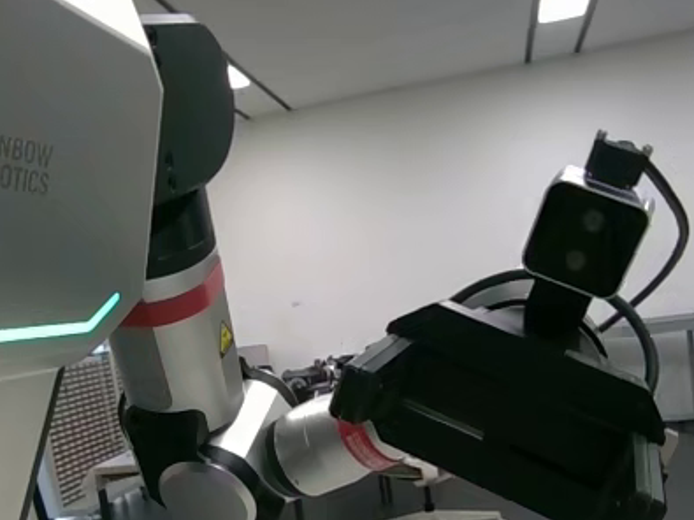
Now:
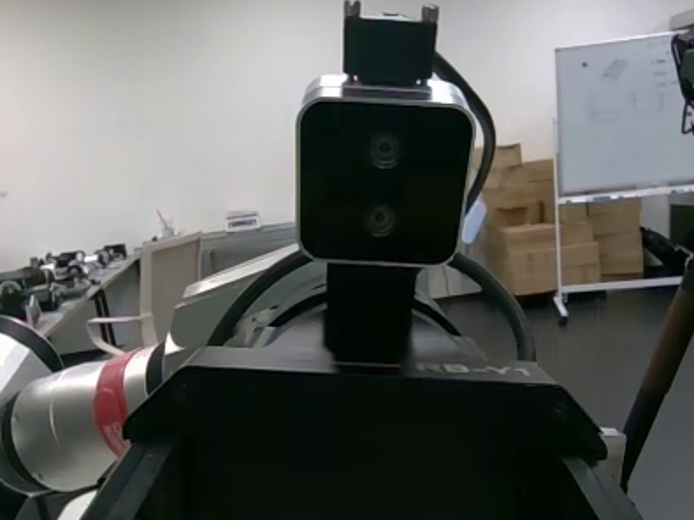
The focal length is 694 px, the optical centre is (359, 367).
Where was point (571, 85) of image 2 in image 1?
out of view
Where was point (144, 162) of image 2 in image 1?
[418, 273]
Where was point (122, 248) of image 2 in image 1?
hidden
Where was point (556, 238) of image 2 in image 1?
out of view
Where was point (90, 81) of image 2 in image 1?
[375, 205]
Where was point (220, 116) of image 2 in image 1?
[490, 229]
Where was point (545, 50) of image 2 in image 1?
out of view
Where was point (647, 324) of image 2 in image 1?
out of view
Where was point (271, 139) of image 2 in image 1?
hidden
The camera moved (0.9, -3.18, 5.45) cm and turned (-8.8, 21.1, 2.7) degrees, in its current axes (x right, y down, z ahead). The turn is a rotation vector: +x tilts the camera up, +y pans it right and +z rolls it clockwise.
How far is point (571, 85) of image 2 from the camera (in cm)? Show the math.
In image 1: out of view, so can't triangulate
Estimated depth ≈ 414.0 cm
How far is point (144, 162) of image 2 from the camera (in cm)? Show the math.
In image 1: (418, 273)
Lens distortion: small
Corrected for the turn = (418, 273) rotated by (8.8, -21.1, -2.7) degrees = (146, 157)
Parallax in y = 157 − 162 = -5 px, too small to triangulate
Estimated depth ≈ 451.9 cm
